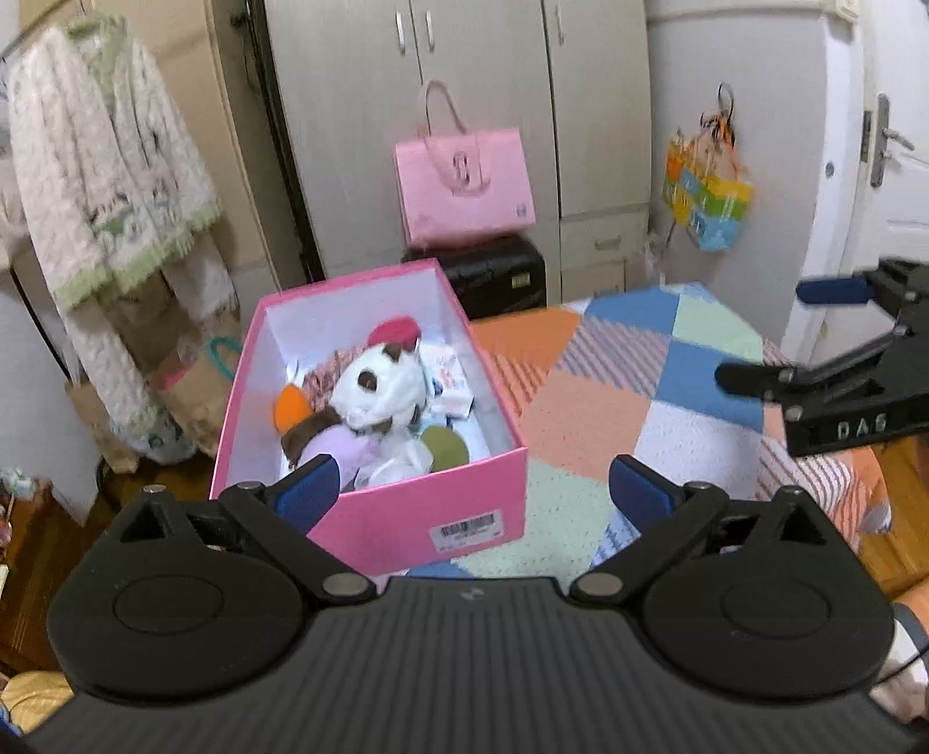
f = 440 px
### Can you estimate how wide the white plush animal @ (378, 394) actually is? A rough figure will do.
About 87 millimeters across.

### When you look at this picture and think about how far things are from the camera, which would you say is nearer, the pink box @ (378, 530) or the white plush animal @ (378, 394)?
The pink box sits closer.

### Estimate the distance from the camera to the pink tote bag @ (465, 189). A rough figure will do.
About 997 millimeters.

